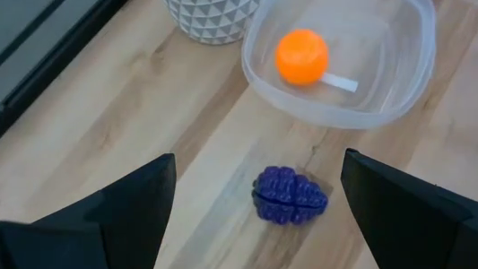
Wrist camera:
I need the width of the orange toy fruit at pixel (301,58). Round it. Reply in plain English.
Answer:
The true width of the orange toy fruit at pixel (301,58) is 5 centimetres.
